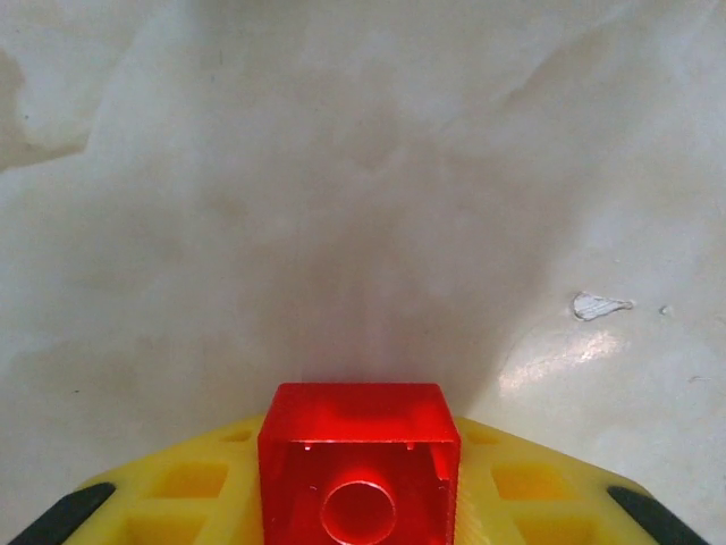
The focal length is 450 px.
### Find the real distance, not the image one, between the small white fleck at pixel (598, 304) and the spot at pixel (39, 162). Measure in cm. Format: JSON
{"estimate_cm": 11.4}

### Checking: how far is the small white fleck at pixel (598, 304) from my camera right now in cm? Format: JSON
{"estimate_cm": 9.1}

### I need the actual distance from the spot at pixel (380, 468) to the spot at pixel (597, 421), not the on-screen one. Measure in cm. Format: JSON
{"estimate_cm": 5.3}

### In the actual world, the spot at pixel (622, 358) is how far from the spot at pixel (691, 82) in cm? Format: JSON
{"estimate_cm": 5.5}

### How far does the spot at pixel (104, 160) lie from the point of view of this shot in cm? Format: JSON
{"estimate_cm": 8.4}

